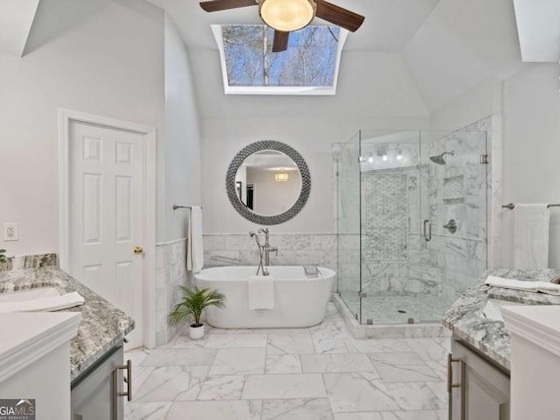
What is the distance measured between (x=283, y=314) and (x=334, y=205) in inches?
66.1

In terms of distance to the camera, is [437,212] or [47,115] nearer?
[47,115]

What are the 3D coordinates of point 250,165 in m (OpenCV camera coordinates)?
(-0.40, -0.60, 4.13)

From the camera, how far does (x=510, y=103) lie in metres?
2.71

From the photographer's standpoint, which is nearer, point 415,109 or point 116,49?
point 116,49

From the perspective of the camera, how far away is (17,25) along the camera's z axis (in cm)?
200

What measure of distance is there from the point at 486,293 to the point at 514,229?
154 cm

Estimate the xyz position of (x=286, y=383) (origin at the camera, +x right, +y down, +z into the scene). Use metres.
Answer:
(0.05, 1.25, 2.19)

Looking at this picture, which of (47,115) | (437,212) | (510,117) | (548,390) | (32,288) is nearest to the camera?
(548,390)

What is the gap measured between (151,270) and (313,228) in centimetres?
215

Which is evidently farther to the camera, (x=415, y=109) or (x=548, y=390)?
(x=415, y=109)

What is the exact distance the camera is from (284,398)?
79.0 inches

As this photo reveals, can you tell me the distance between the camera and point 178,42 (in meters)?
3.21

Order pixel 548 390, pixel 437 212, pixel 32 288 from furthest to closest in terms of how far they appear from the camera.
pixel 437 212 > pixel 32 288 > pixel 548 390

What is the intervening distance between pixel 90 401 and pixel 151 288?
1.92m

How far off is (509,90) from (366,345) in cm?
266

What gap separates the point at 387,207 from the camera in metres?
3.42

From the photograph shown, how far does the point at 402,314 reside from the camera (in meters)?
3.16

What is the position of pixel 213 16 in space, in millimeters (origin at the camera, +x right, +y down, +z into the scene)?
(-640, -1863, 2943)

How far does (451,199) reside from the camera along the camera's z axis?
3301 mm

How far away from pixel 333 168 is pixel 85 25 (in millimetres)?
2992

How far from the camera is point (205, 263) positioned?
4.12 meters

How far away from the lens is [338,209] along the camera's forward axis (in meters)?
4.18
